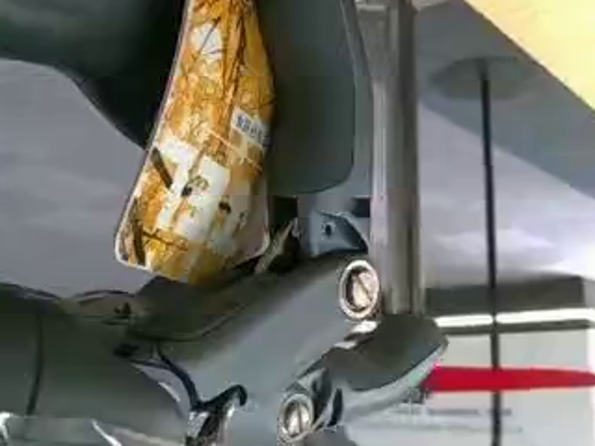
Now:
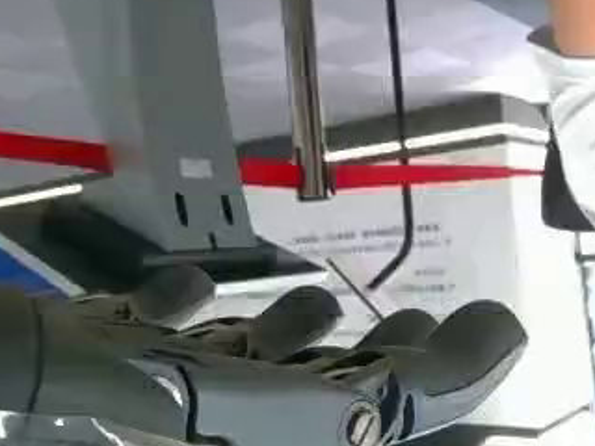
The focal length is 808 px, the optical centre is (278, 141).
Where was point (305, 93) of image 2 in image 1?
[409, 287]
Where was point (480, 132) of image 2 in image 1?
[562, 315]
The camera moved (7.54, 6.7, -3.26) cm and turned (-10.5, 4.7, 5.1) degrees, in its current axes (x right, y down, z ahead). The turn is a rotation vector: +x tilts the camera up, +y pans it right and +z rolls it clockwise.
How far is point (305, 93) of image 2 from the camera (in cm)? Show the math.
In image 1: (409, 287)
Lens distortion: small
Without the rotation = (409, 287) rotated by (10.5, -4.7, -5.1) degrees = (346, 128)
Shift in x = 346 − 305 = 41 px
Pixels from centre = 346 − 278 = 68 px
Depth = (focal length × move right − pixels from centre × move ahead) ÷ shift = (808 × 7.54 − 68 × (-3.26)) ÷ 41 = (6092.32 − (-221.68)) ÷ 41 = 6314 ÷ 41 = 154.0 cm
